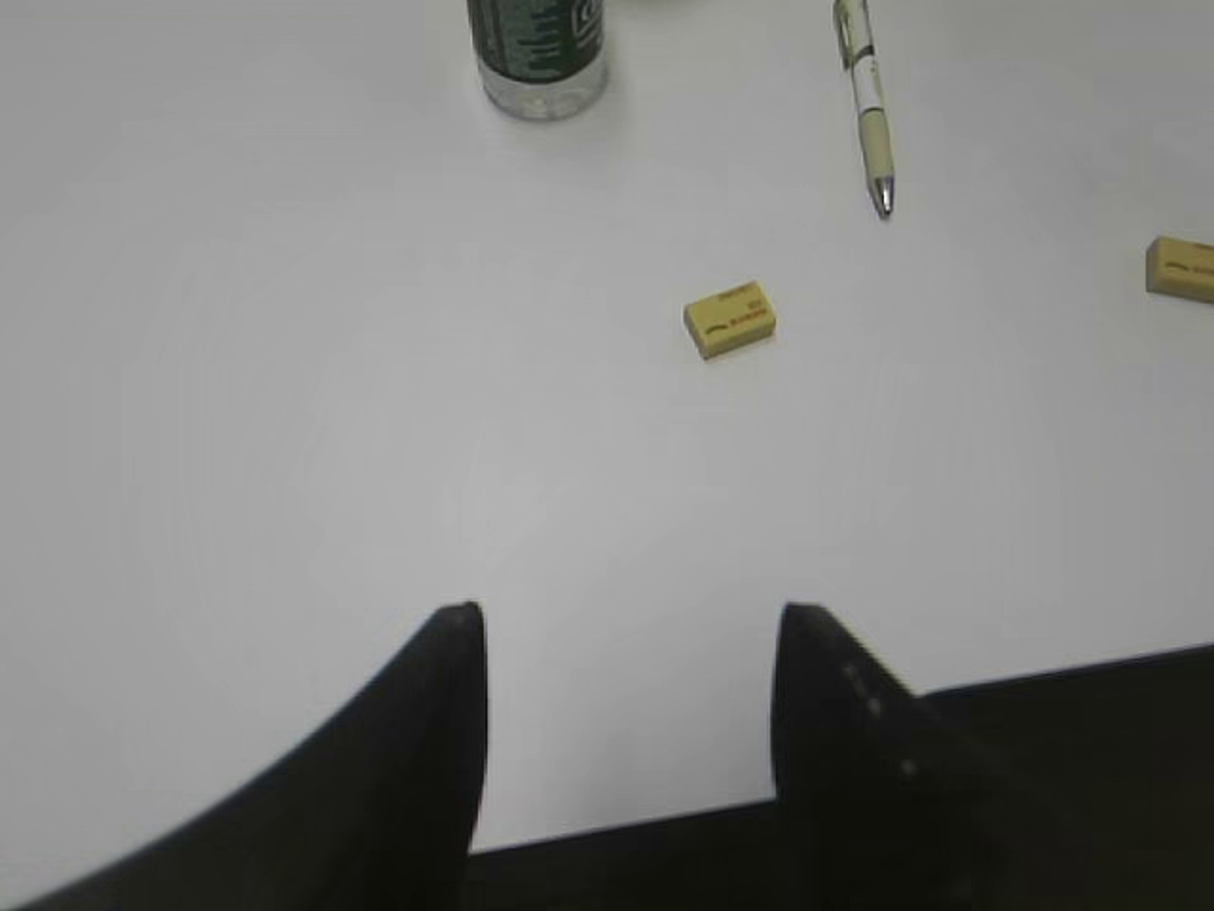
**Question:** The yellow eraser @ x=727, y=321 — real length?
**Answer:** 33 mm

**Question:** Tell me how wide the yellow eraser @ x=727, y=321 is.
**Answer:** 23 mm

**Question:** Compute the norm of the vector from the pen @ x=882, y=156 to the yellow eraser @ x=727, y=321.
**Answer:** 112 mm

